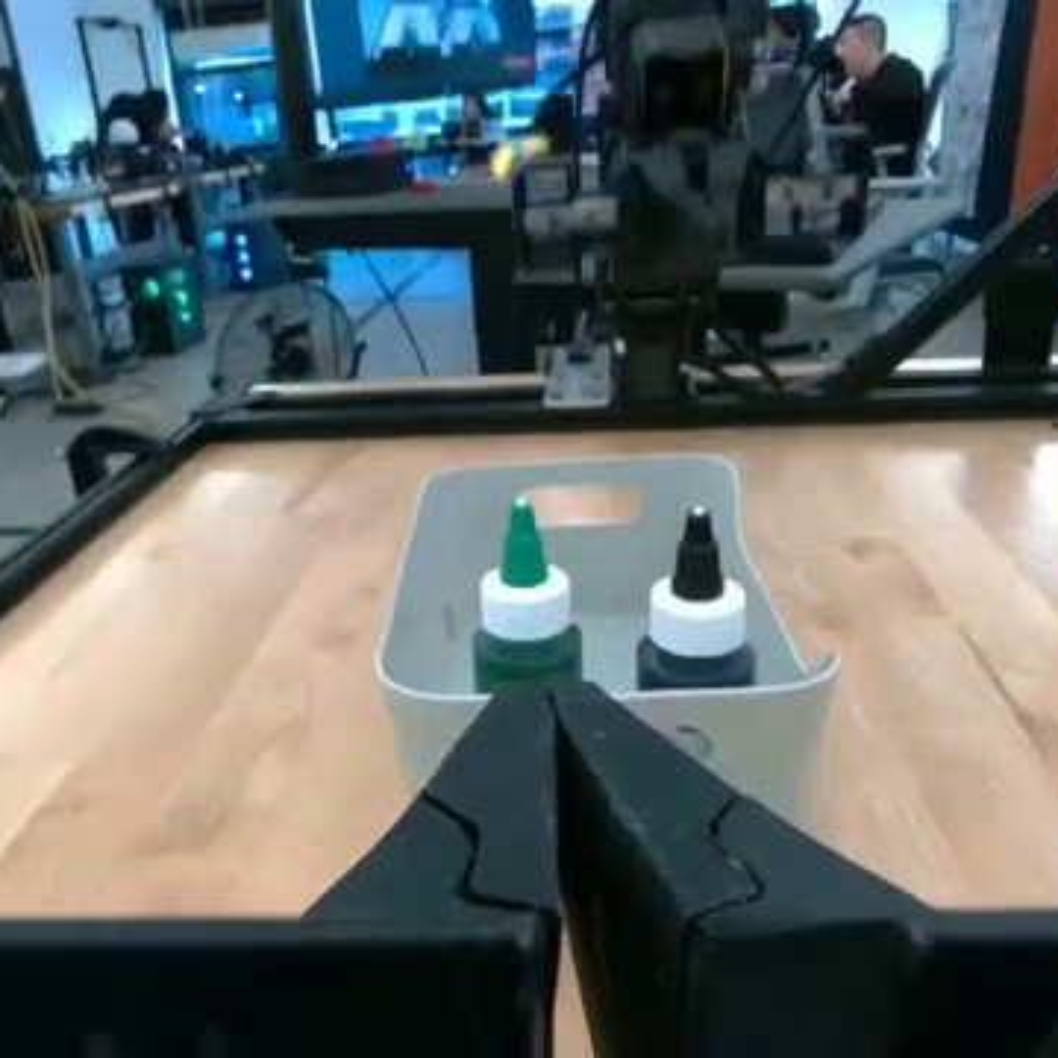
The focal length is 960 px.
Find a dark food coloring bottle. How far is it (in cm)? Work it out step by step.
Location: (692, 650)
Endpoints: (696, 509), (696, 689)
Size in the image = 689 - 509 = 180 px
True size ≈ 5.2 cm
Depth = focal length · true size / size in the image = 960 · 5.2 / 180 = 27.7 cm
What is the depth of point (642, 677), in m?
0.288
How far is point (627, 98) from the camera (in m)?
0.504
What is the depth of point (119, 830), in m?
0.357
